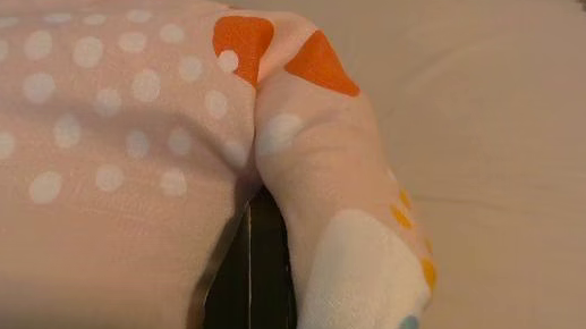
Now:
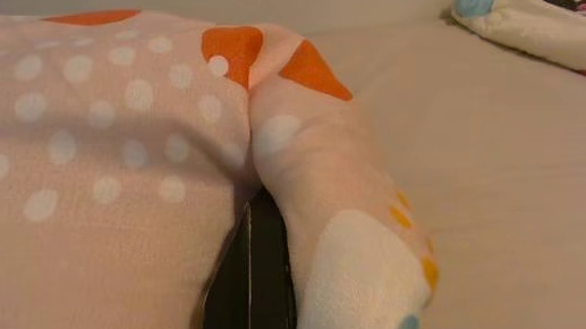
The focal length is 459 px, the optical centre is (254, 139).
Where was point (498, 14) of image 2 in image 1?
out of view
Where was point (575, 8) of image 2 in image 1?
out of view
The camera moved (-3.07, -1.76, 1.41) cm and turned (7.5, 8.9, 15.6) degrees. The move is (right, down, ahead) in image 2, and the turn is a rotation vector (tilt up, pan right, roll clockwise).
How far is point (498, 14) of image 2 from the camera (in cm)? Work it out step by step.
In image 1: out of view, so can't triangulate
Estimated depth: about 97.4 cm
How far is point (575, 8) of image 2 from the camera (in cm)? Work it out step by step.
In image 1: out of view, so can't triangulate
Estimated depth: about 101.4 cm
